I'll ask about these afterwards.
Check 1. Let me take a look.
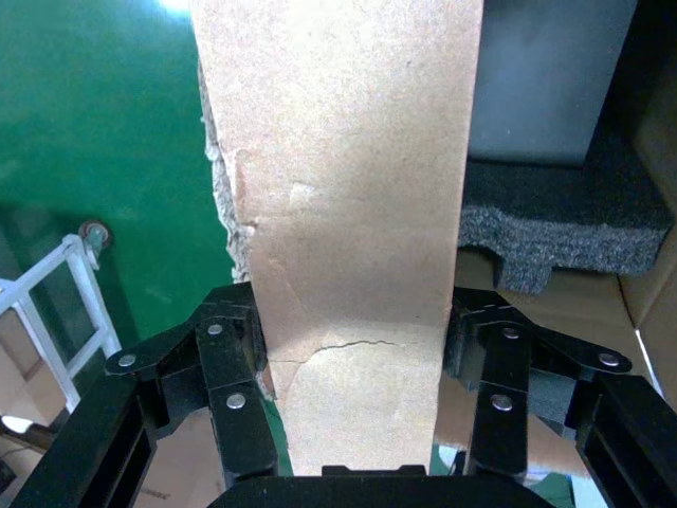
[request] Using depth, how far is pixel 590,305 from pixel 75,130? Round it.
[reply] 1.4 m
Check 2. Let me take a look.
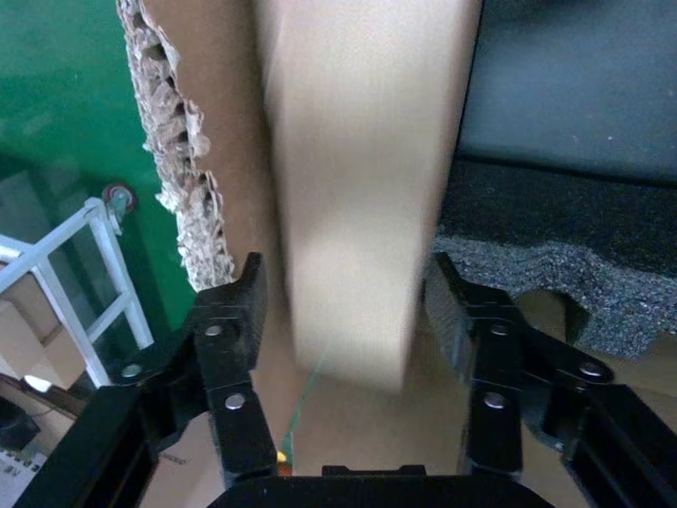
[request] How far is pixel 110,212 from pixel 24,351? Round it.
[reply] 0.5 m
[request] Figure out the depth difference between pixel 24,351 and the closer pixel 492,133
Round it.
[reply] 0.8 m
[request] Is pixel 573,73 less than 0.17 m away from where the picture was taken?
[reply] nope
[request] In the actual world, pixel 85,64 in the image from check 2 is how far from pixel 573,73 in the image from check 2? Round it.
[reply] 1.3 m
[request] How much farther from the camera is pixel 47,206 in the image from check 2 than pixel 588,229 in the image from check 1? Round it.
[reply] 1.3 m
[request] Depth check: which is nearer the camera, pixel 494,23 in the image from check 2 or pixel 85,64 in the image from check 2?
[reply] pixel 494,23 in the image from check 2
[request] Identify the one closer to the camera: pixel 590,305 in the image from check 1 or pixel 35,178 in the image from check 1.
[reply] pixel 590,305 in the image from check 1
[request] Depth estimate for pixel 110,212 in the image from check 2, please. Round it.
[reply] 1.4 m
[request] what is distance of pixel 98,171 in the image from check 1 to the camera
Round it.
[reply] 1.4 m
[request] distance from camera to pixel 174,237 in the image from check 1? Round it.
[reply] 1.5 m
